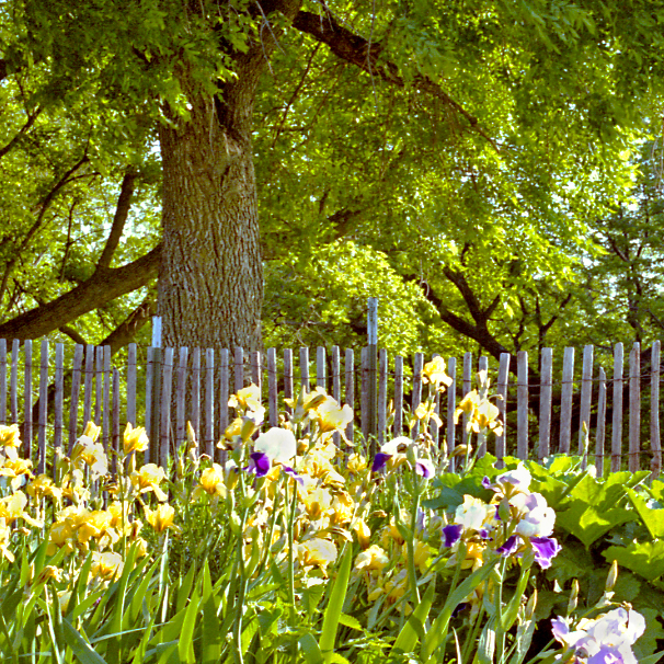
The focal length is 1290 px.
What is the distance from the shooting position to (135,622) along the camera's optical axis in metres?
2.68

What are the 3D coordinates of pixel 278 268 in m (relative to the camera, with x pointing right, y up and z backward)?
(-0.83, 1.00, -20.50)

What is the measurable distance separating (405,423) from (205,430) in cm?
132

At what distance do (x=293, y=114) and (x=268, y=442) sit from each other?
43.6ft

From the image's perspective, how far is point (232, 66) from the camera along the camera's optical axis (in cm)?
1047

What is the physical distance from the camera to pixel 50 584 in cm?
262

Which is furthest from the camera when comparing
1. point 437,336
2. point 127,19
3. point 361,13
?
point 437,336

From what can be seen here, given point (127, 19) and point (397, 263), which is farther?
point (397, 263)

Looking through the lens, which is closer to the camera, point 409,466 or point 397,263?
point 409,466

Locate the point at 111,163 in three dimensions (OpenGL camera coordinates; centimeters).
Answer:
(-288, 220, -1710)

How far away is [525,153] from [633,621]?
1287 cm

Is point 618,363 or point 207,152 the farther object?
point 207,152

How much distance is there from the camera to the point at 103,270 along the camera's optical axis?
1813cm

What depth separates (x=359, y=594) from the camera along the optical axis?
9.97 feet

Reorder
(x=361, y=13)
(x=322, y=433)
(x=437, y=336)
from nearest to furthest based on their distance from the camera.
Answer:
(x=322, y=433) → (x=361, y=13) → (x=437, y=336)

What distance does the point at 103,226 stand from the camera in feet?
75.2

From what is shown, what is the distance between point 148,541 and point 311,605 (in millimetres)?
778

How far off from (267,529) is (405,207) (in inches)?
473

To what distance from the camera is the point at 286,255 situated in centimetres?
1676

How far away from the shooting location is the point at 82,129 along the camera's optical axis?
18.1 metres

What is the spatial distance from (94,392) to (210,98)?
288 centimetres

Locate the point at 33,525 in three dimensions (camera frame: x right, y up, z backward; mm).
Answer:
(-675, -439, -2957)

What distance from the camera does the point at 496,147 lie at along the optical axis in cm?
1404
